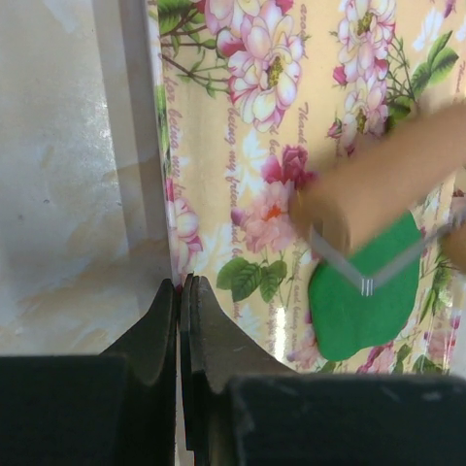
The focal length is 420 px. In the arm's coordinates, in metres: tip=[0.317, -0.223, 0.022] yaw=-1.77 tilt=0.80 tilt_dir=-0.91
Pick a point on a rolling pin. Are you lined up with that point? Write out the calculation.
Rolling pin: at (350, 204)
Where the gripper would land, going straight down: (178, 281)
Error right in the picture ≈ 0.054 m
Error up in the picture ≈ 0.028 m
Picture right, in the arm's axes = (cos(yaw), sin(yaw)) = (cos(-1.77), sin(-1.77)) = (-0.198, -0.980)
Picture up, in the arm's axes = (-sin(yaw), cos(yaw)) = (0.980, -0.198)
Move = error right × picture right + error up × picture up = 0.054 × (-0.198, -0.980) + 0.028 × (0.980, -0.198) = (0.017, -0.058) m
Goal = tip + move = (0.317, -0.223) + (0.017, -0.058) = (0.334, -0.281) m
Distance to move = √(0.017² + (-0.058)²) = 0.060 m
Lined up (within 0.02 m)? 0.060 ≥ 0.02, so no
